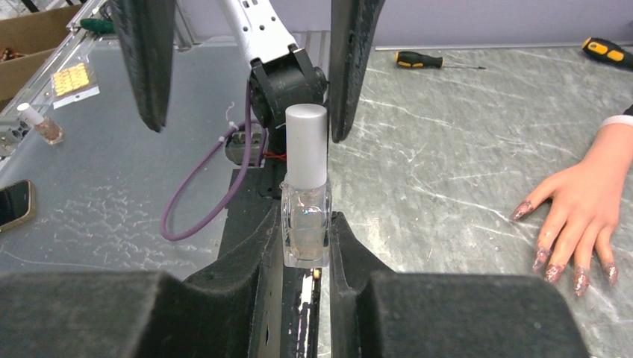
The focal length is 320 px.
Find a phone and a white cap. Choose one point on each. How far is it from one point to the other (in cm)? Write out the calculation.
Phone: at (15, 205), depth ~ 44.7 cm
White cap: at (306, 145), depth ~ 11.5 cm
Offset across the image ~ 42.6 cm
Depth offset = 44.7 - 11.5 = 33.2 cm
Straight-line distance = sqrt(offset across the image**2 + depth offset**2) = sqrt(42.6**2 + 33.2**2) = 54.0 cm
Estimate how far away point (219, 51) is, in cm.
64.1
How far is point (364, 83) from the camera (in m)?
0.567
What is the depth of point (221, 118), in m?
0.532
